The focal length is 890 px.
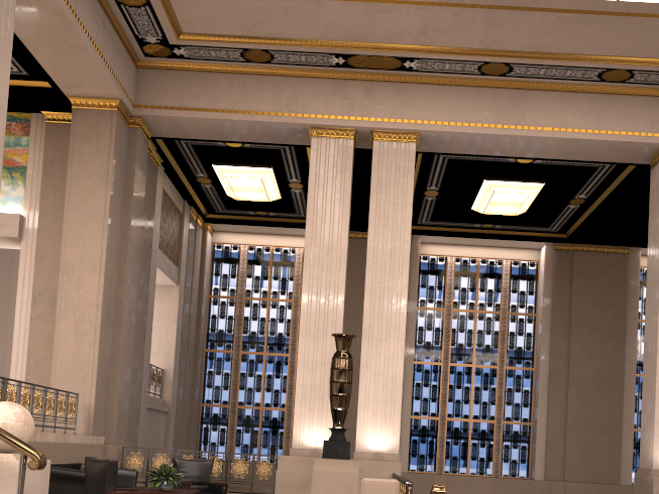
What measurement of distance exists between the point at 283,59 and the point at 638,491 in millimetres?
9044

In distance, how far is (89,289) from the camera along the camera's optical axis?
13906mm

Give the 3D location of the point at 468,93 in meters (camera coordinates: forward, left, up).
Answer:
(15.01, -2.27, 2.46)

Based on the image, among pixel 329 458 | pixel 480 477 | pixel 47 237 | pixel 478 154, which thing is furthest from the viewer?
pixel 480 477

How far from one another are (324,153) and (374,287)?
237cm

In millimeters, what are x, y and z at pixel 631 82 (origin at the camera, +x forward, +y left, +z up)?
(14725, -4823, 2597)

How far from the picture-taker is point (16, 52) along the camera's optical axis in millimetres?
13552

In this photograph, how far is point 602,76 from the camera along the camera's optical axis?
575 inches

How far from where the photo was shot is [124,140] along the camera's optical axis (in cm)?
1503

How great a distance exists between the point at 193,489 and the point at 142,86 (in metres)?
6.88

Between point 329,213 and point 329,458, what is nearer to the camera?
point 329,458

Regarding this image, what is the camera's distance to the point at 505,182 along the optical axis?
1752 centimetres

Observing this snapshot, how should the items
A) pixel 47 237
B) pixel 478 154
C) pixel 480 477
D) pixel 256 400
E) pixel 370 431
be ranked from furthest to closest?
1. pixel 256 400
2. pixel 480 477
3. pixel 478 154
4. pixel 47 237
5. pixel 370 431

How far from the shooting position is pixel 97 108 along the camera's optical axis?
14.6 m

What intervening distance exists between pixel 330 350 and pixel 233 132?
13.5ft

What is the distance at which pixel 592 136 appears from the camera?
14774mm

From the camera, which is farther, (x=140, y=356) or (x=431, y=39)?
(x=140, y=356)

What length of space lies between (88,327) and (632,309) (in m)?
13.1

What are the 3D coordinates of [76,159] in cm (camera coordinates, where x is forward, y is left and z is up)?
(1439, 394, 132)

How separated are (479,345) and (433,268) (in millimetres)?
2206

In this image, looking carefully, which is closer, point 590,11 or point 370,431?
point 590,11

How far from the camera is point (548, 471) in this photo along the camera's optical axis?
2020cm

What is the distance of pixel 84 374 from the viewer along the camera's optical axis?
13.6m
